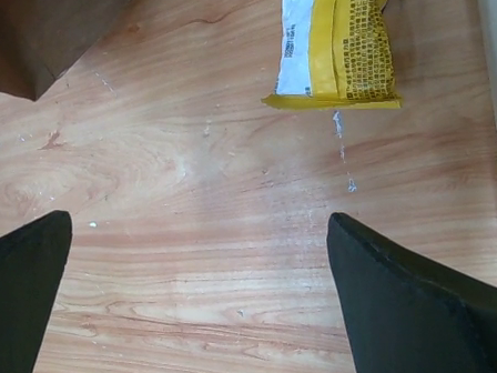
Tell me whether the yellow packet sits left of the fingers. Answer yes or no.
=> no
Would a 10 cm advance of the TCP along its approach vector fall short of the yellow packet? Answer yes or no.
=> no
